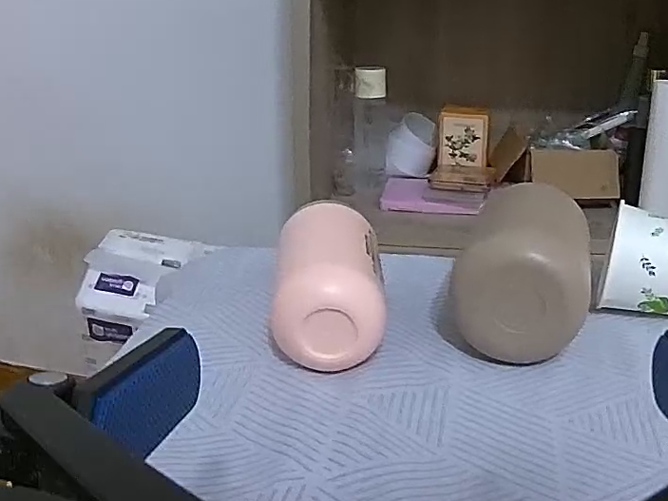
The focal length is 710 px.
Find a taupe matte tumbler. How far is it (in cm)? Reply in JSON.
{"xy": [520, 287], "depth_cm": 35.4}
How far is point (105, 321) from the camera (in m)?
0.903
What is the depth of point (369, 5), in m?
1.022
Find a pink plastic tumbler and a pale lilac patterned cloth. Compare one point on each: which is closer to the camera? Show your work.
Pink plastic tumbler: pixel (327, 284), depth ≈ 34.4 cm
Pale lilac patterned cloth: pixel (410, 439), depth ≈ 30.4 cm
Compare the depths: 30.4 < 34.4
Answer: pale lilac patterned cloth
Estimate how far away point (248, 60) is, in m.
1.130
